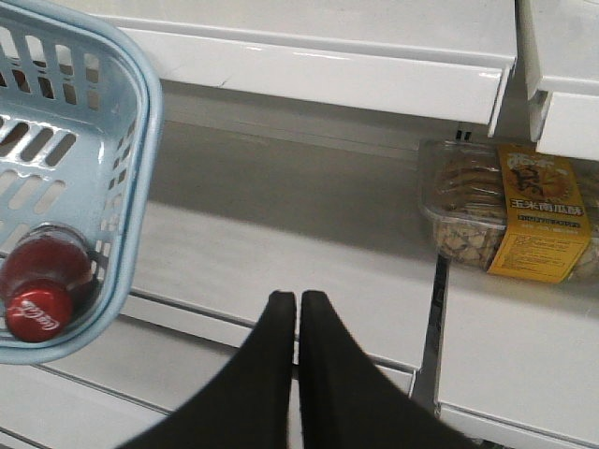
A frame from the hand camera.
Which one is more distant from the lens: the spot at 323,368 or the spot at 67,111? Return JSON.

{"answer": "spot at 67,111"}

the camera and the spot at 61,292 more than 0.5 m apart? Return JSON.

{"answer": false}

What's the camera-distance offset of the spot at 428,348 beyond the spot at 454,119 (meters)? No need to be exact. Return JSON.

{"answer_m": 0.19}

If you stretched a string from the spot at 323,368 straight to the spot at 88,230, how long would it be (meters)? No need to be exact. Return JSON.

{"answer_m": 0.33}

which is nearer, the spot at 281,402 or the spot at 88,230
Return JSON.

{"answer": "spot at 281,402"}

How far apart, point to point, are the spot at 61,292 and the spot at 428,348 (meters)? No need to be exact. Return JSON.

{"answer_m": 0.32}

